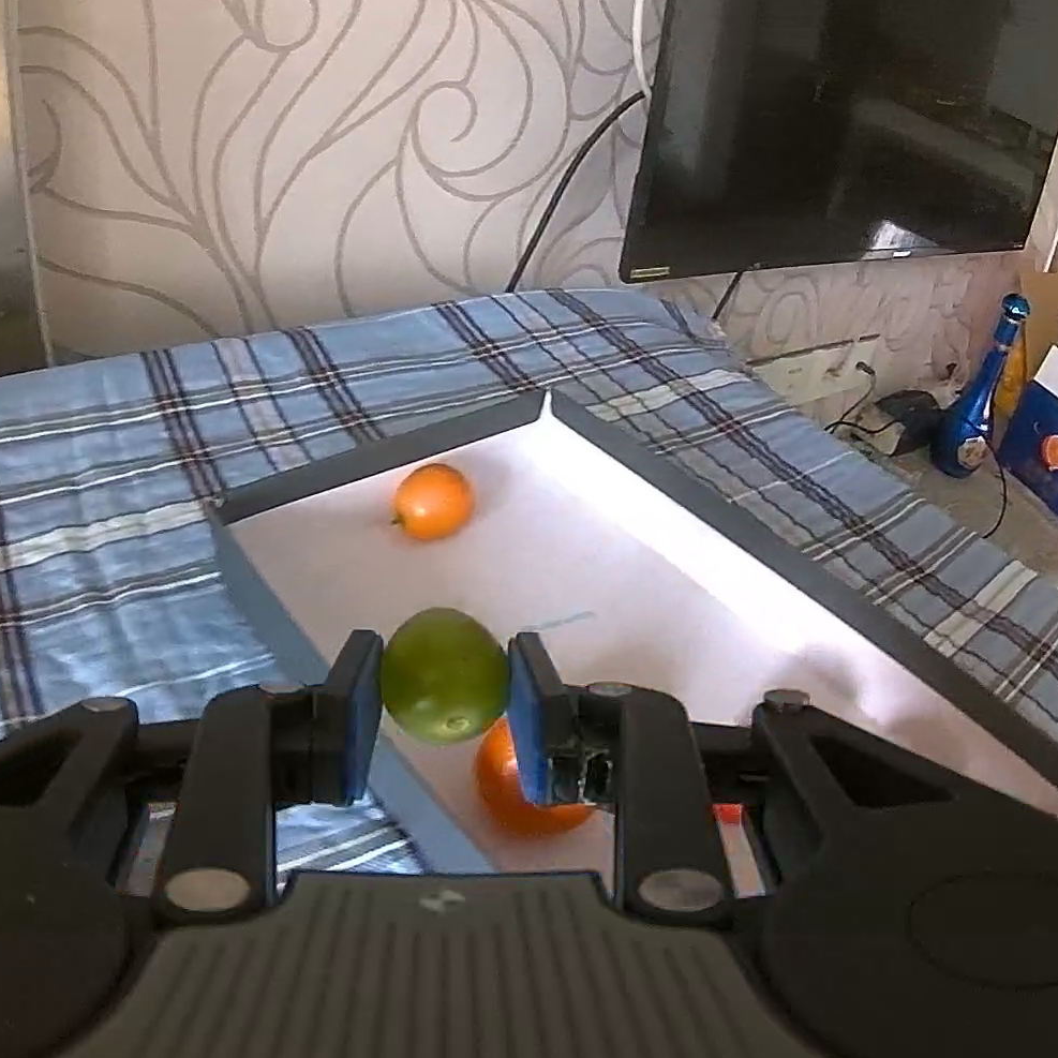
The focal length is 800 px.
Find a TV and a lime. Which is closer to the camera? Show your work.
TV: pixel (874, 16), depth ≈ 60.8 cm
Lime: pixel (445, 670), depth ≈ 14.1 cm
Comparison: 14.1 < 60.8
Closer to the camera: lime
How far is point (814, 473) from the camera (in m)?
0.411
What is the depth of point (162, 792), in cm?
8.8
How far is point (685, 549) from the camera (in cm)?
33.0
